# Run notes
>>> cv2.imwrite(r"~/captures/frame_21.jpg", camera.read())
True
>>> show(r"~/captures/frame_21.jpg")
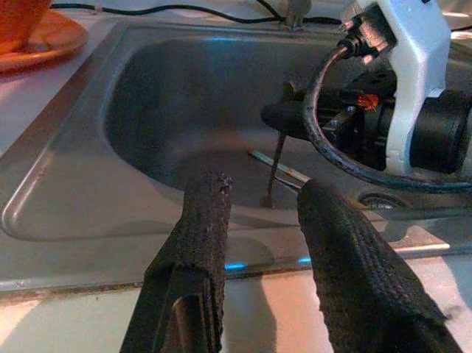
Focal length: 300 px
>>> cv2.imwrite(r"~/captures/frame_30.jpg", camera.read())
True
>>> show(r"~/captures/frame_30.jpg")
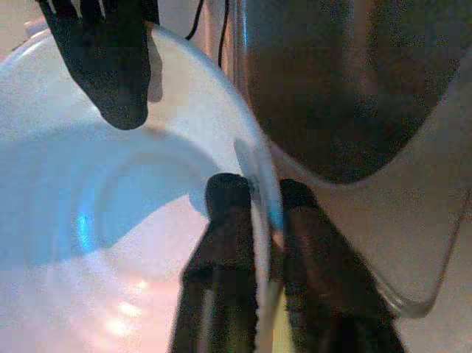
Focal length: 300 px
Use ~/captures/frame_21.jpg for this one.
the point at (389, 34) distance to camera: 5.7 inches
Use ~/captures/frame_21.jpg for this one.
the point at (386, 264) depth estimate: 2.5 inches
